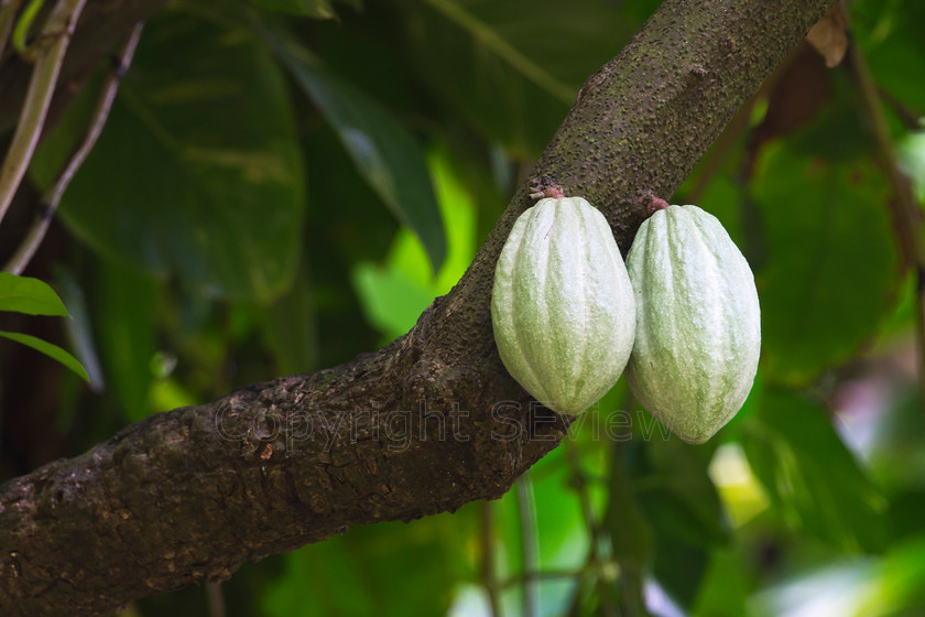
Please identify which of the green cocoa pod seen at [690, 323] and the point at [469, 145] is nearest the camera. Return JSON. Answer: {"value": "green cocoa pod seen at [690, 323]"}
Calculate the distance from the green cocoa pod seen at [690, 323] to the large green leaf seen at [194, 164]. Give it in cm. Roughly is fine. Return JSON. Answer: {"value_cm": 63}
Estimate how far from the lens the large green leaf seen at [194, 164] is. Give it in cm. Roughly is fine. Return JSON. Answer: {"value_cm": 125}
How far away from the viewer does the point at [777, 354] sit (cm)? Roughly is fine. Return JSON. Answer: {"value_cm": 148}
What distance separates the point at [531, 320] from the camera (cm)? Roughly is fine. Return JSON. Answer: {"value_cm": 76}
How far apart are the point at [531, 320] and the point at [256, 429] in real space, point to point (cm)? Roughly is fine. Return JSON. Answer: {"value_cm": 19}
